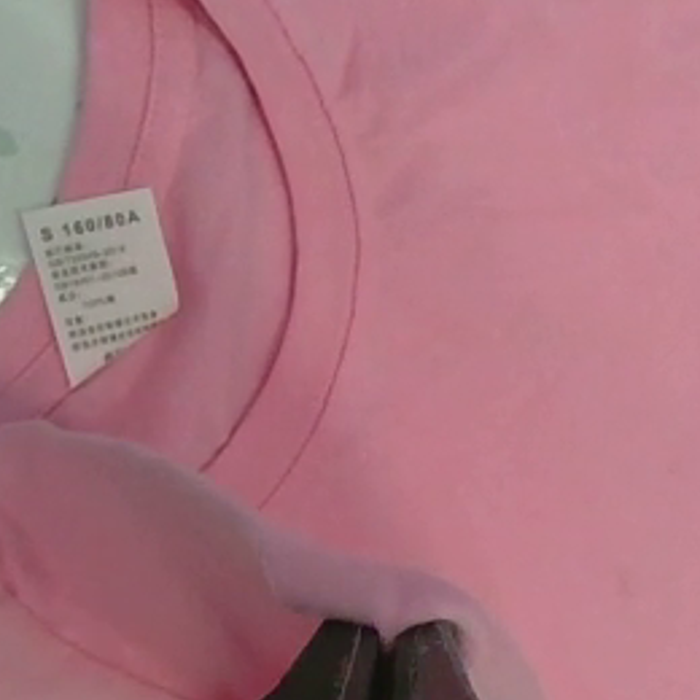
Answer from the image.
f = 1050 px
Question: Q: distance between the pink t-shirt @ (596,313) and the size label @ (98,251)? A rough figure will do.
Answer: 15 cm

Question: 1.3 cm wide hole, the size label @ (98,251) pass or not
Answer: no

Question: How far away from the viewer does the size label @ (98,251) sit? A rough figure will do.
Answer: 25 cm

